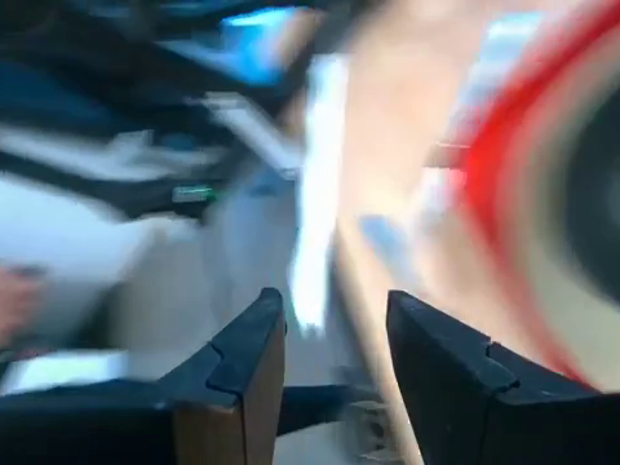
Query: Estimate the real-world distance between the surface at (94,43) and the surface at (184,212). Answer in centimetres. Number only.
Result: 33.0
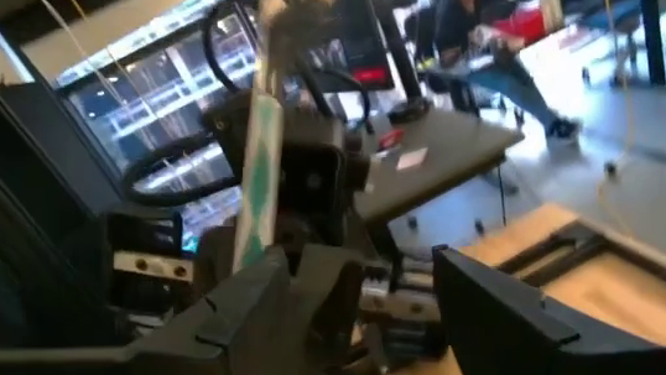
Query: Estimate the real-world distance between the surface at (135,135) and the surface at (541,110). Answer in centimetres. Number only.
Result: 331.2
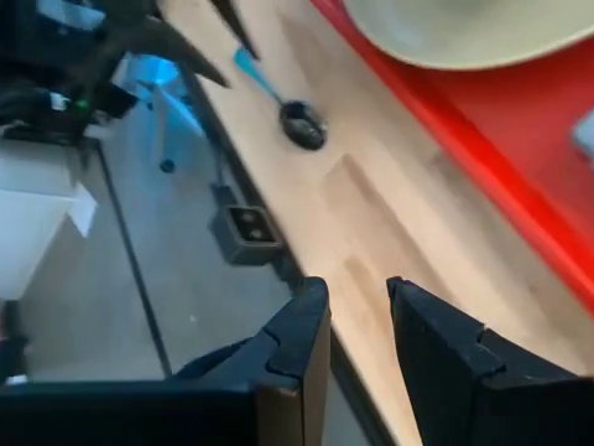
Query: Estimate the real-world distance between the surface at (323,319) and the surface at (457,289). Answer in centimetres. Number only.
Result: 19.1
